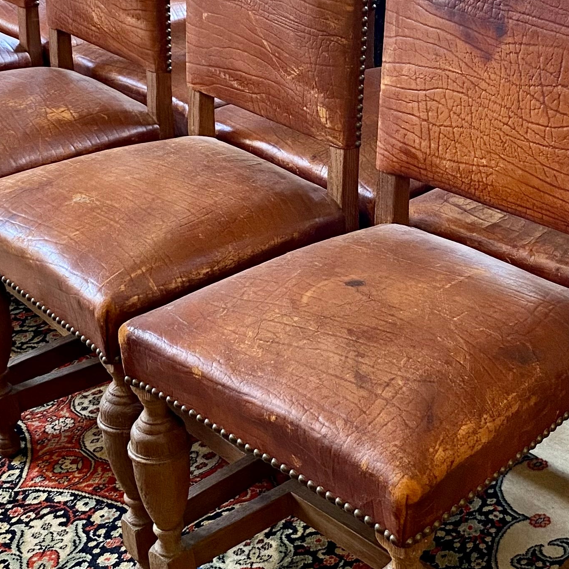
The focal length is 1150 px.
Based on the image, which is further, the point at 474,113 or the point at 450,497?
the point at 474,113

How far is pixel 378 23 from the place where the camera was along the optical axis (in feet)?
9.87

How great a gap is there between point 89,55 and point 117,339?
3.34 feet

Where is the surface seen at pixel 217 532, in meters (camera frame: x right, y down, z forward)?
(-0.09, 0.34, 1.58)

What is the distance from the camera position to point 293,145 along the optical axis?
6.09 ft

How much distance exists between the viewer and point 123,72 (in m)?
2.24

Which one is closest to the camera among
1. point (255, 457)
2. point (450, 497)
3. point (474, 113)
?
point (450, 497)

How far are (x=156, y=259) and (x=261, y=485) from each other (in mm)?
481

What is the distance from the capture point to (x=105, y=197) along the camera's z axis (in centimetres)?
166

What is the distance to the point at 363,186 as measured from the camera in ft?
5.62

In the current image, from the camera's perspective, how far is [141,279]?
59.0 inches

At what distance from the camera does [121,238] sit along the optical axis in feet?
5.10

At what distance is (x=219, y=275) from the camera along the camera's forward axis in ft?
5.09

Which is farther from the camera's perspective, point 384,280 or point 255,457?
point 255,457

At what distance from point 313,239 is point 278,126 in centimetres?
33

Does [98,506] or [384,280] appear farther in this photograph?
[98,506]

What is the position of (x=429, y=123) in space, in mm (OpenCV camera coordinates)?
(185, -206, 1459)

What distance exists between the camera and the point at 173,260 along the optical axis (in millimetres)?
1528

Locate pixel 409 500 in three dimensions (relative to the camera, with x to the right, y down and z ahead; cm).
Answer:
(12, 21, 112)

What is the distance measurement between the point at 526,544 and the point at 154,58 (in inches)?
38.6

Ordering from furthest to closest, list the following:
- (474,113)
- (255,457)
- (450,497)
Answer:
(255,457)
(474,113)
(450,497)

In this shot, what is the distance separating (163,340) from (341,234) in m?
0.38

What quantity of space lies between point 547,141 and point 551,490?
698 millimetres
